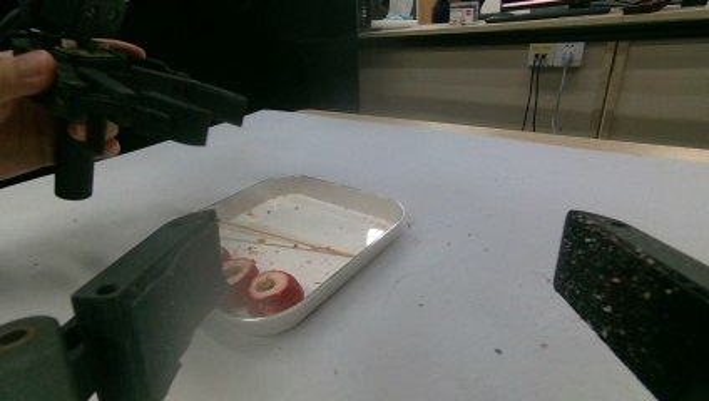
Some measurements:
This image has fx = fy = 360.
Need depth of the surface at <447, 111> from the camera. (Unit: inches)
62.5 inches
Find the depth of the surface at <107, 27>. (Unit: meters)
0.240 meters
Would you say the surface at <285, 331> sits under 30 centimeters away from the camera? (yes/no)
yes
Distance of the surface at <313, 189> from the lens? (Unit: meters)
0.331 meters
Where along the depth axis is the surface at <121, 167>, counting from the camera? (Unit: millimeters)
477 millimeters
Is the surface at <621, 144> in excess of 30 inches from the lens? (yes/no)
no
